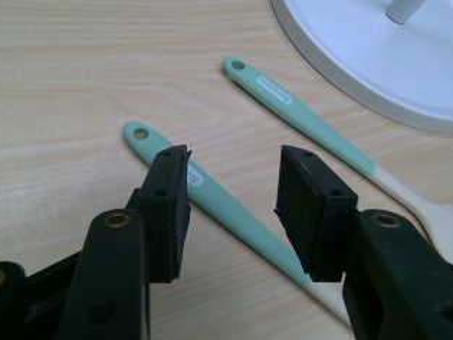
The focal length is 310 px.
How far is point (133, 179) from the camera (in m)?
0.142
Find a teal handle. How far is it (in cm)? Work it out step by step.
Location: (266, 90)
Endpoints: (224, 59), (373, 171)
Span in the image = √((373 − 224)² + (171 − 59)²) = 186 px
Physical span ≈ 10.6 cm
Distance = focal length × physical span / span in the image = 310 × 10.6 / 186 = 17.7 cm
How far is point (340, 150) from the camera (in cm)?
17.7
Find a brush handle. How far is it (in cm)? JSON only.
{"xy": [147, 141], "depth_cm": 14.5}
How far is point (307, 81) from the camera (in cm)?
20.3
